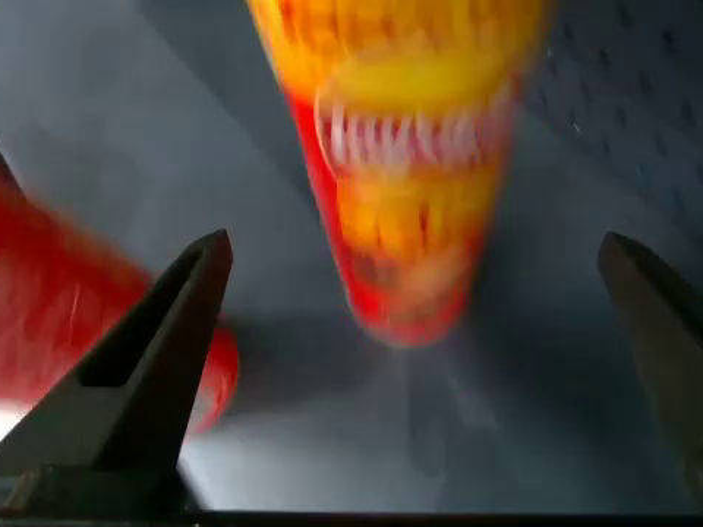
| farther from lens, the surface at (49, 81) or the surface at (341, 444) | the surface at (49, 81) |
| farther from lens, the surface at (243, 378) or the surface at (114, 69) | the surface at (114, 69) |
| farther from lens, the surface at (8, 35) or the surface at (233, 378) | the surface at (8, 35) |
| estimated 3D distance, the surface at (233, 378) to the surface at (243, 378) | 0.5 cm |
